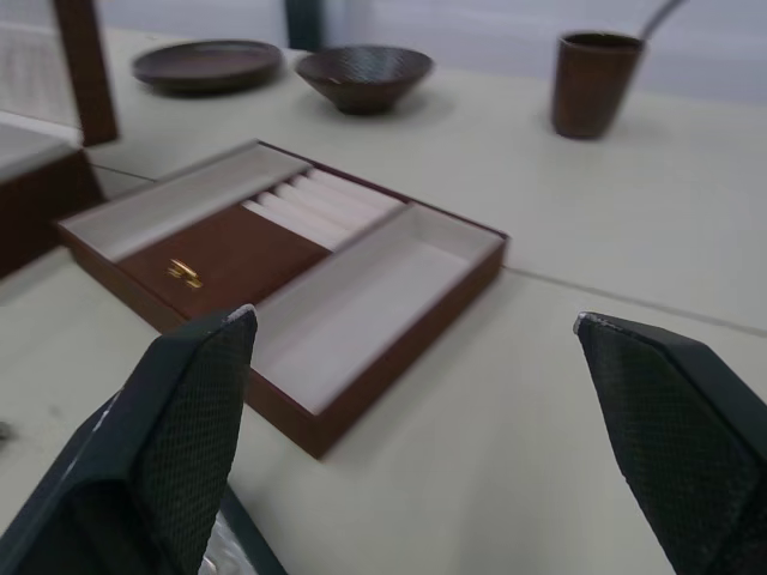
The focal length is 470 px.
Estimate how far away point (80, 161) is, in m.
0.292
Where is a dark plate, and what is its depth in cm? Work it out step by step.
Location: (259, 62)
Edge pixels: (133, 71), (281, 62)
Size in pixels = √((281 - 133)² + (71 - 62)²) = 148 px
Actual size ≈ 16.8 cm
Distance from the camera = focal length · actual size / size in pixels = 470 · 16.8 / 148 = 53.4 cm
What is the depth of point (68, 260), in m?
0.288
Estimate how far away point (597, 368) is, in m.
0.096
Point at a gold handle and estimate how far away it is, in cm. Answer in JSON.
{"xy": [180, 270], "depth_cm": 23.7}
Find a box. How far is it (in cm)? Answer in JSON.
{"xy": [352, 302], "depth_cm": 25.7}
